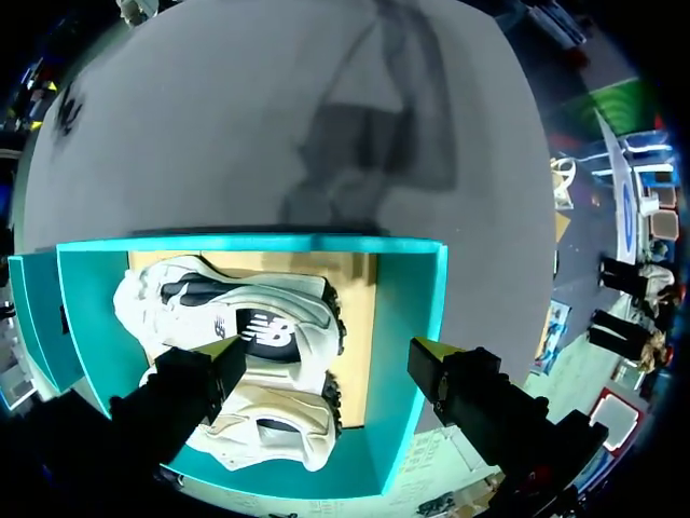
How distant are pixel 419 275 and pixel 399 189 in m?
0.15

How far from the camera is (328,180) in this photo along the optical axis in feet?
0.82

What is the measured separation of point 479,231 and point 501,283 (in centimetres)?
9.5

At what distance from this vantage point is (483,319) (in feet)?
0.94

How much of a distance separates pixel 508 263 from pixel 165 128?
0.56 metres

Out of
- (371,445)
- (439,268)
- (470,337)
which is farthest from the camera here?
(470,337)

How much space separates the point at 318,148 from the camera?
24.5cm

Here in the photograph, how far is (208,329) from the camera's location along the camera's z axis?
0.17 meters

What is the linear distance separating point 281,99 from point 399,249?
0.819 ft

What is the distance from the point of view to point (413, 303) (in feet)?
0.51

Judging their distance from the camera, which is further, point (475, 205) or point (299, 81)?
point (475, 205)

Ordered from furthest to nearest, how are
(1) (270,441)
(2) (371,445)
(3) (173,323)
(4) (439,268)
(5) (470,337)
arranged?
(5) (470,337)
(2) (371,445)
(1) (270,441)
(3) (173,323)
(4) (439,268)

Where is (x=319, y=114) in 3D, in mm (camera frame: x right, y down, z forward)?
(-21, -175, 240)

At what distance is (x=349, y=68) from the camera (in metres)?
0.23

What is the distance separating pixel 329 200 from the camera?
0.25 m

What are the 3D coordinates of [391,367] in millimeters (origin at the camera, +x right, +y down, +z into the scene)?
(51, 102, 192)

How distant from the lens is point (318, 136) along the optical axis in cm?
24.4

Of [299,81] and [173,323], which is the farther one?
[299,81]

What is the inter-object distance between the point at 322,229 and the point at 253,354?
0.15m

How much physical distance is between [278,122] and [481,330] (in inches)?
16.02

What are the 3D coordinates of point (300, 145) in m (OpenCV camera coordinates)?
(-0.043, -0.133, 0.243)

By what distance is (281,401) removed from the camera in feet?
0.64

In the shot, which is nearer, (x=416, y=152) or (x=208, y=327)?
(x=208, y=327)
